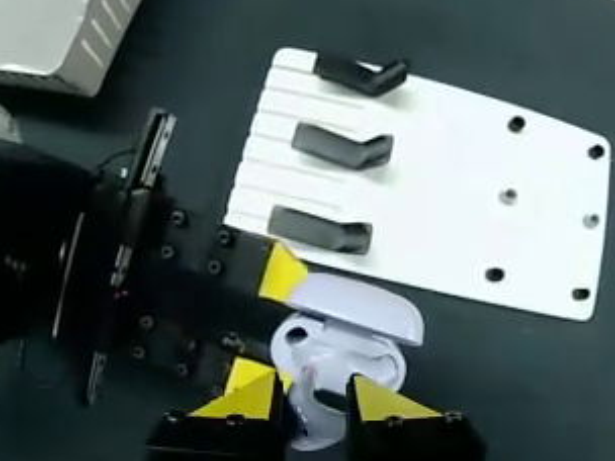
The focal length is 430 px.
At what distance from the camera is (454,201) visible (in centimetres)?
30.1

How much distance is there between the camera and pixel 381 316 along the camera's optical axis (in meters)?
0.140

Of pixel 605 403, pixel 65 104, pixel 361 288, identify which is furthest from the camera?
pixel 65 104

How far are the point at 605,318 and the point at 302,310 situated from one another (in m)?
0.294

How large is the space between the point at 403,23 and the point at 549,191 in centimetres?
18.7

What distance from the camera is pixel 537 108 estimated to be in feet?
1.038

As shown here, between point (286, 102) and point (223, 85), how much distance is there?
0.058 metres

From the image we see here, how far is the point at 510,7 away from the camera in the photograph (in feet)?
1.083

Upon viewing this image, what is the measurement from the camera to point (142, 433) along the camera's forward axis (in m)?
0.299

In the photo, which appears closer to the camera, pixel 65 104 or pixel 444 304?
pixel 444 304

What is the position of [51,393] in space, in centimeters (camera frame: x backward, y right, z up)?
(-30.5, -22.3, -14.4)

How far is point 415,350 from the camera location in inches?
11.74

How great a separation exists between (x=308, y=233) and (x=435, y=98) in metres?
0.148

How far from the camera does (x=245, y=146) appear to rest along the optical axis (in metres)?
0.314

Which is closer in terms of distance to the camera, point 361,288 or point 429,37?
point 361,288

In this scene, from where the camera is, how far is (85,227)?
160mm

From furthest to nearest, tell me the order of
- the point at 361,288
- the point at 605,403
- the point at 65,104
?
1. the point at 65,104
2. the point at 605,403
3. the point at 361,288

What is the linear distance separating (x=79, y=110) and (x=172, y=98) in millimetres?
94

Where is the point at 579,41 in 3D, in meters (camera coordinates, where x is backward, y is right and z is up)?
(-0.323, 0.264, 0.182)

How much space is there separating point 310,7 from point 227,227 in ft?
0.874

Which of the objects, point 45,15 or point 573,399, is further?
point 45,15

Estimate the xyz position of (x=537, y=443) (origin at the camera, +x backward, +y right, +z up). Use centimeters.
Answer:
(-28.3, 18.7, -17.8)

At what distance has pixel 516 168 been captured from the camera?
0.991 feet
